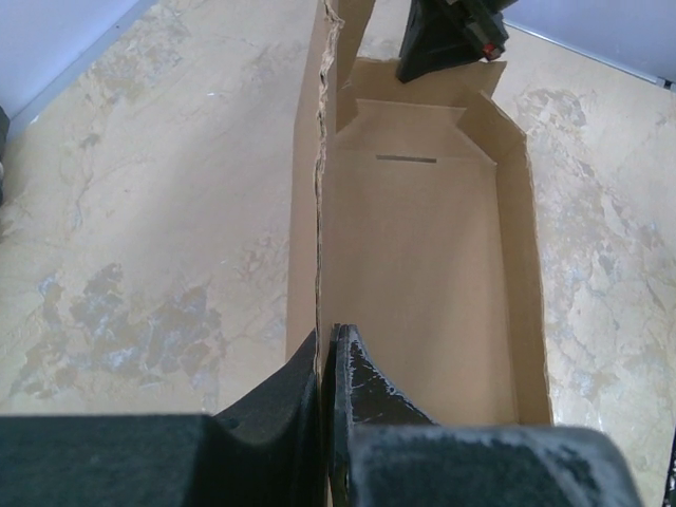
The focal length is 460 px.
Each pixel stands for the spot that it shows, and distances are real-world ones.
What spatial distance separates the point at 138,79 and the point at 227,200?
0.635 ft

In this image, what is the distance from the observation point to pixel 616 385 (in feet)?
1.29

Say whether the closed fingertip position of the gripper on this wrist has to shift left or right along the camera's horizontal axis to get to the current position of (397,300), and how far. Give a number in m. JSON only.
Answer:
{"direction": "right", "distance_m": 0.054}

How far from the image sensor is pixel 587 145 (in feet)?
1.66

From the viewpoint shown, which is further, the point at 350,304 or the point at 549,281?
the point at 549,281

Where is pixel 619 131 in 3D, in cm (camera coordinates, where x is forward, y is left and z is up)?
(51.5, -33.2, 14.4)

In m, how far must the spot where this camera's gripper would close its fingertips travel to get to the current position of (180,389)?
0.29

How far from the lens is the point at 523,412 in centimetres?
37.2

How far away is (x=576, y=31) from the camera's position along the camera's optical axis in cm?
57.5

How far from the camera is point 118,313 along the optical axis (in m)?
0.41

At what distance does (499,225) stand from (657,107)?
0.989 ft

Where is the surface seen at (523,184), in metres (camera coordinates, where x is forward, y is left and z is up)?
(0.413, -0.172, 0.064)

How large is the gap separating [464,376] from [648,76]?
48.8cm

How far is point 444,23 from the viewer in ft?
1.16

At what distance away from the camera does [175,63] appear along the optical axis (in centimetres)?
53.5

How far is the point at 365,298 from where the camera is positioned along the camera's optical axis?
1.321 feet

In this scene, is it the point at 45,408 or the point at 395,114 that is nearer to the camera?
the point at 45,408

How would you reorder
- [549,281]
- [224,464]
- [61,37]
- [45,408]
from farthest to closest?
[61,37] → [549,281] → [45,408] → [224,464]

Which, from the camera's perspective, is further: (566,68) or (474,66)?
(566,68)

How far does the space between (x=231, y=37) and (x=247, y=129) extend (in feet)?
0.47

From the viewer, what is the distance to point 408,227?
1.384ft

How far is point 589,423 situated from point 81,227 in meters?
0.50

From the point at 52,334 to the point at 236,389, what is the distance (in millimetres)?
169

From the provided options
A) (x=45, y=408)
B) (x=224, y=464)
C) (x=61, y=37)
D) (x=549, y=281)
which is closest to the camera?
(x=224, y=464)

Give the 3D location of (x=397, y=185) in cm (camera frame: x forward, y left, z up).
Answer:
(43.3, -5.8, 6.5)

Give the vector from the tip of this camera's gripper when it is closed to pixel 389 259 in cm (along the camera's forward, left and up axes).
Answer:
(26.4, -4.7, 2.0)

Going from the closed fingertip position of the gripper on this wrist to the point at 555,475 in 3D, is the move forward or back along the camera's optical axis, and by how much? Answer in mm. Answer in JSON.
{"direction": "back", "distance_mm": 118}
